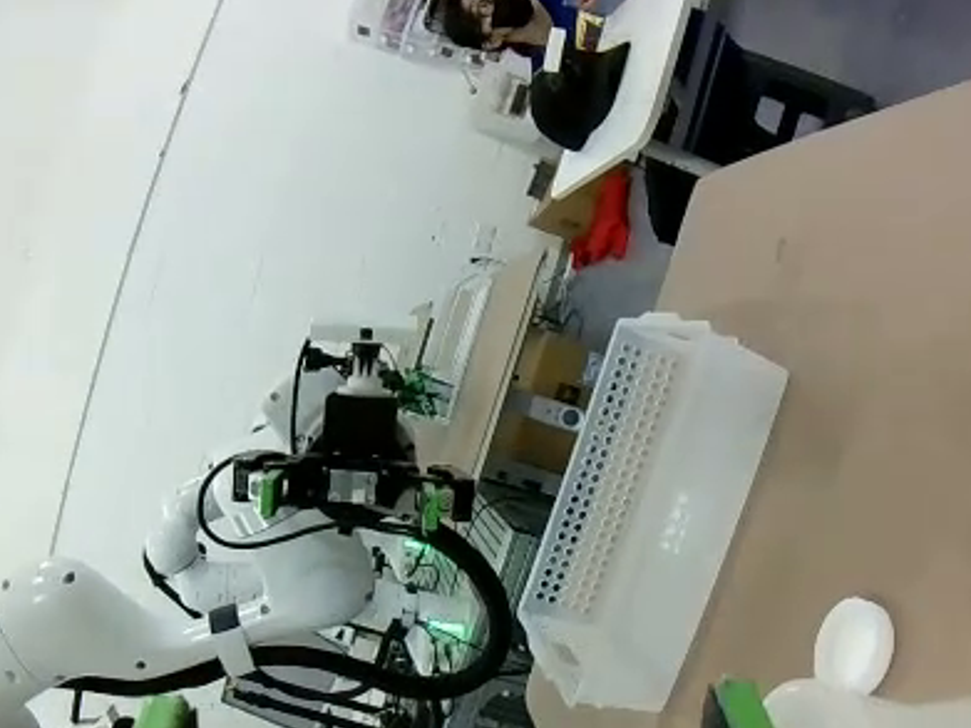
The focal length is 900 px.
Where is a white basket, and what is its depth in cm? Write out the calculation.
Location: (686, 403)
Opposite edges: (582, 700), (710, 329)
Apparent size = sqrt((710 - 582)^2 + (700 - 329)^2) = 392 px
Physical size: about 27.5 cm
Distance from the camera = focal length * physical size / apparent size = 900 * 27.5 / 392 = 63.1 cm
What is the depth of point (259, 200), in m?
4.124
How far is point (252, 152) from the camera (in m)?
4.074
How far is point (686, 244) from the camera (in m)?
0.868
